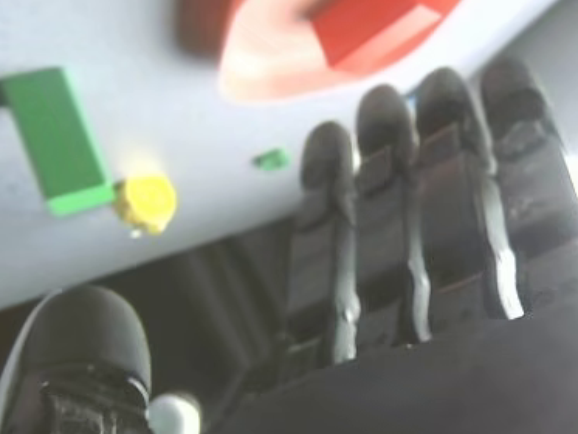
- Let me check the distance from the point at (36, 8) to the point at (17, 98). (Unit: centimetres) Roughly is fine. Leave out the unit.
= 5
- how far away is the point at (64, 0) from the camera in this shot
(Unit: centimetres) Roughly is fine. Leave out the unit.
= 22
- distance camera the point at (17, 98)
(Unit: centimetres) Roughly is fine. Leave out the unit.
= 26
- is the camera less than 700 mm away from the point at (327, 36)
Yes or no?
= Yes.
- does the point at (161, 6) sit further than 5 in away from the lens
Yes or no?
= Yes.
